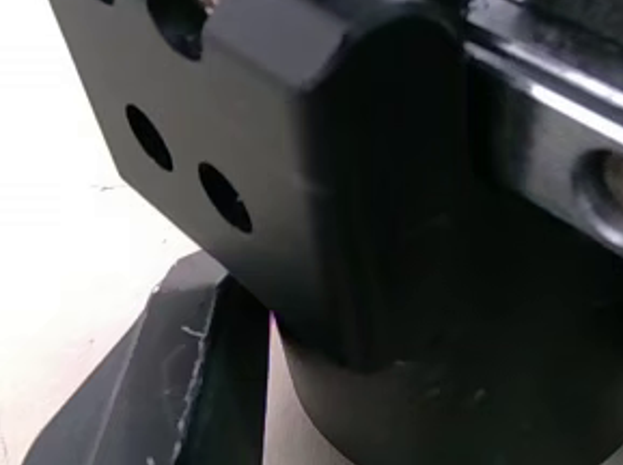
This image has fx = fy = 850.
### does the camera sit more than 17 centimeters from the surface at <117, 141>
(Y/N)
N

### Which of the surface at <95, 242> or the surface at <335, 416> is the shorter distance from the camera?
the surface at <335, 416>

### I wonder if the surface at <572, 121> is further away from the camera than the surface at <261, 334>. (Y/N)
N

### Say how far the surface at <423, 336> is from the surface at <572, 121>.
2.1 centimeters

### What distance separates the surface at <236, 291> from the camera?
7.6 centimeters

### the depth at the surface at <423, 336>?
6.4 centimeters

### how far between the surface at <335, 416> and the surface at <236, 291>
1.8 centimeters

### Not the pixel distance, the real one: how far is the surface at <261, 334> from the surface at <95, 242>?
4.7 centimeters

